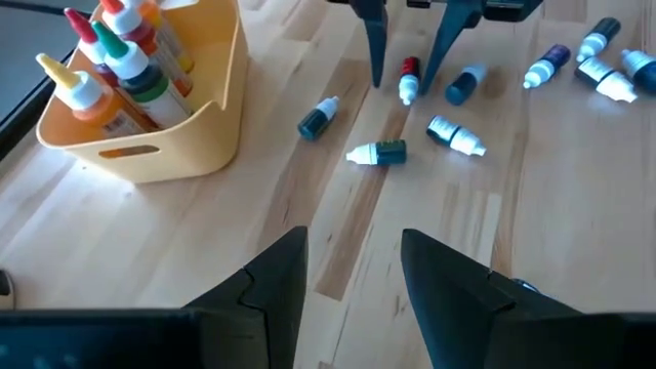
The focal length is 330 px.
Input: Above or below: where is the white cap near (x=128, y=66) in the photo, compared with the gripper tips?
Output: above
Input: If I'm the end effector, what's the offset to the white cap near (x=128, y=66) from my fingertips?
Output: left 6.6 inches, up 2.3 inches and forward 6.9 inches
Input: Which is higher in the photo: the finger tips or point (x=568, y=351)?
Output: the finger tips
